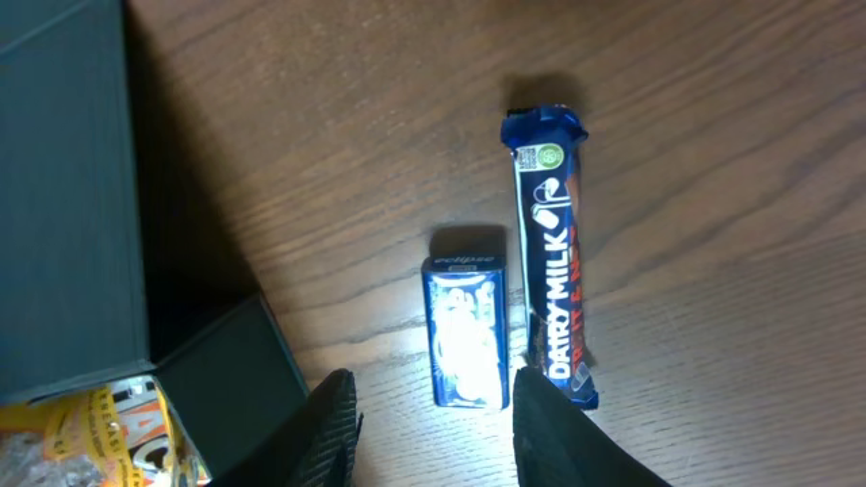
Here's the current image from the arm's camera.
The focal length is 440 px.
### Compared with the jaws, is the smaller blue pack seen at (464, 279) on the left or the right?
Right.

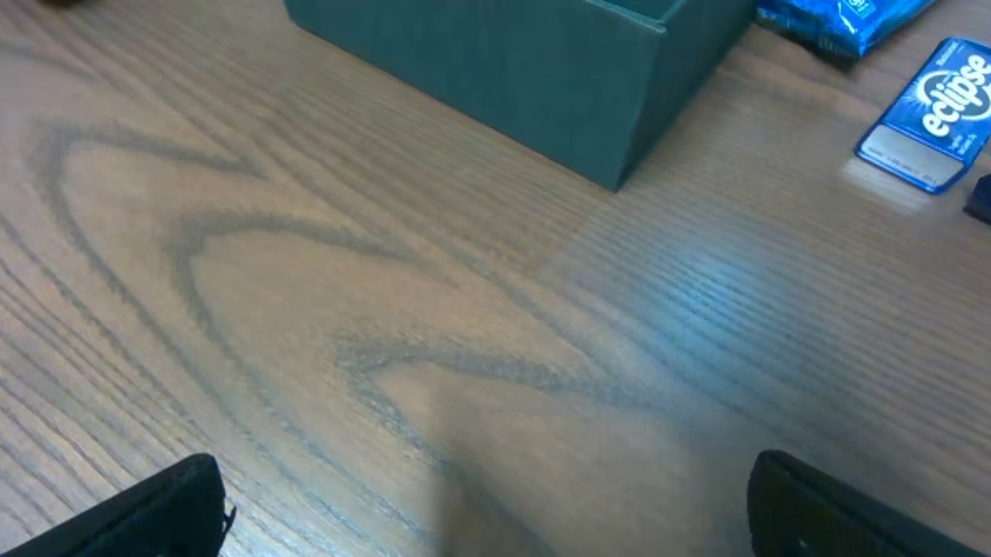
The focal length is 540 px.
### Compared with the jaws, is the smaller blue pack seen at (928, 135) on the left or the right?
Right.

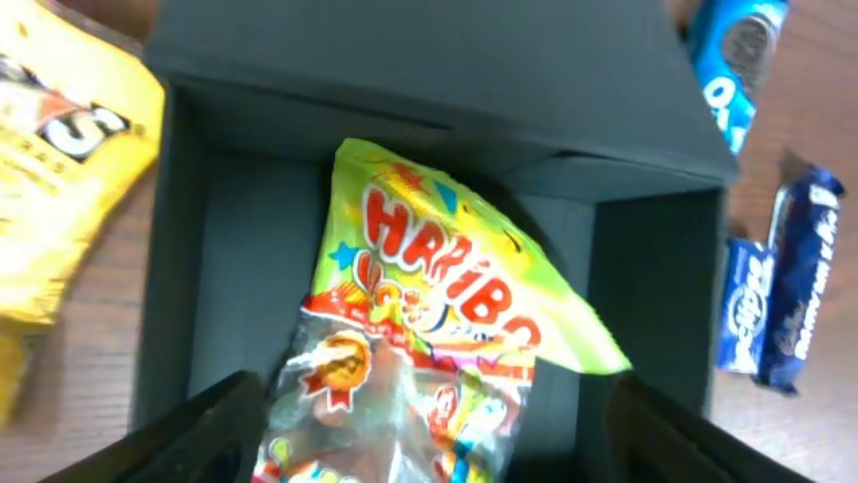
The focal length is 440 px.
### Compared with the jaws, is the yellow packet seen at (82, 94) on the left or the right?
Left.

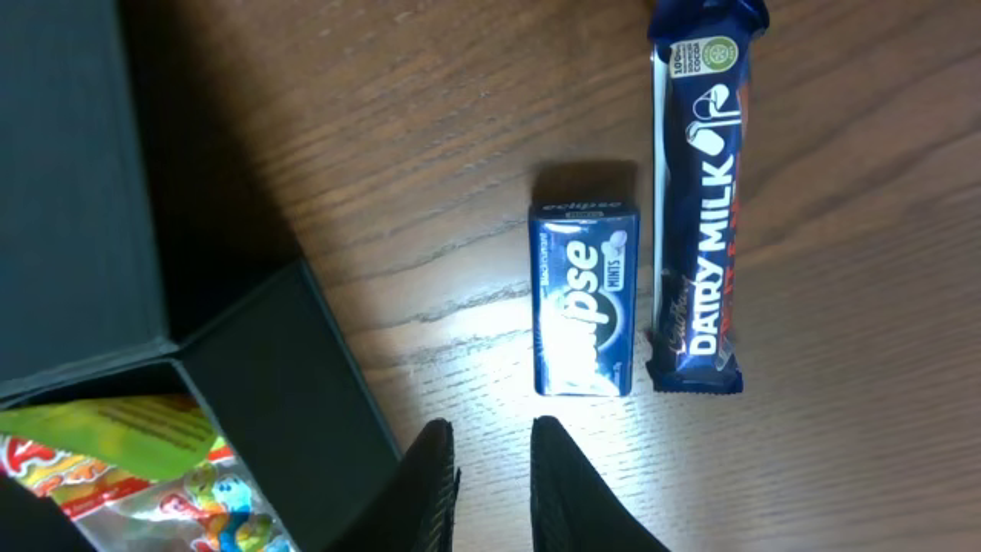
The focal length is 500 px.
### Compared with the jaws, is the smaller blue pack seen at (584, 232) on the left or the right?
Right.

